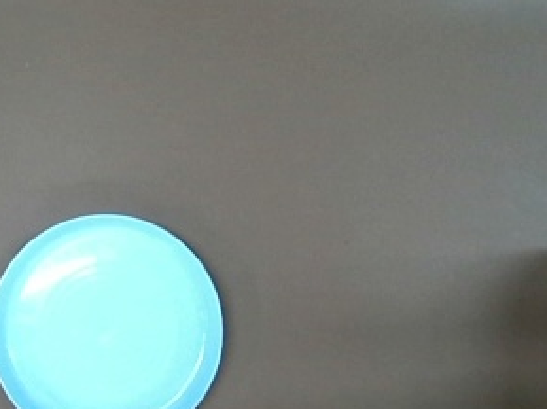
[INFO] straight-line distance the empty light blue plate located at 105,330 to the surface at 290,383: 6 in
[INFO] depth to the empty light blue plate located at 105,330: 22 in
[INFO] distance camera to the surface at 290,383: 23 in
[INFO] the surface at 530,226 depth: 25 in
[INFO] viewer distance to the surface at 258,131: 24 in
